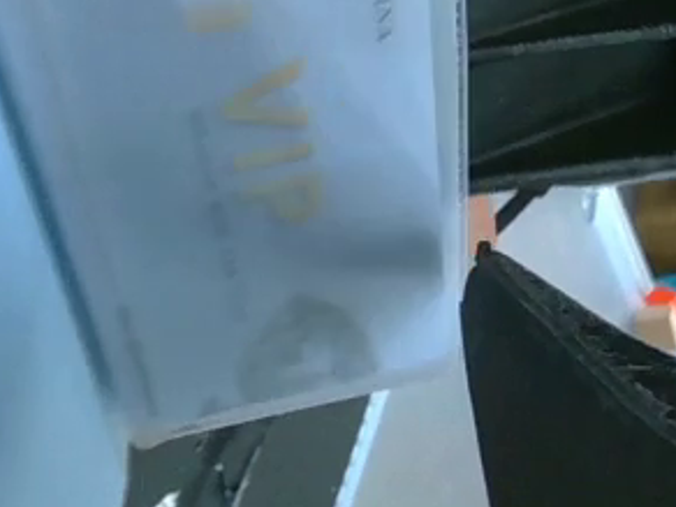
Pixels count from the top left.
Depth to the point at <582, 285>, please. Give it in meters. 0.752
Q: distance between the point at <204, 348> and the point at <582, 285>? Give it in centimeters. 63.4
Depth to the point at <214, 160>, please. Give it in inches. 5.2
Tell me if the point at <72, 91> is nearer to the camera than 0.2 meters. yes
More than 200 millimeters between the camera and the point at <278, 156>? no
